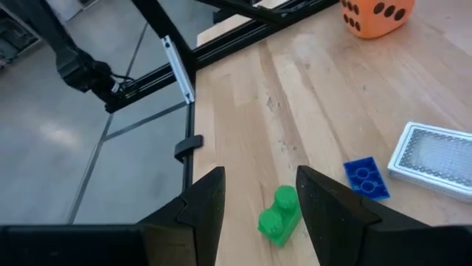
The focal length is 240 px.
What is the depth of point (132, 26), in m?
3.893
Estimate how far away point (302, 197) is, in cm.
9.8
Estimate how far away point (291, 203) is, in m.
0.261
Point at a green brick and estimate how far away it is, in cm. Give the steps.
Pixel: (280, 216)
Edges: (270, 206), (297, 224)
Size in the image = √((297 - 270)² + (224 - 206)²) = 32 px
Real size ≈ 3.7 cm
Depth = focal length × real size / size in the image = 240 × 3.7 / 32 = 27.8 cm
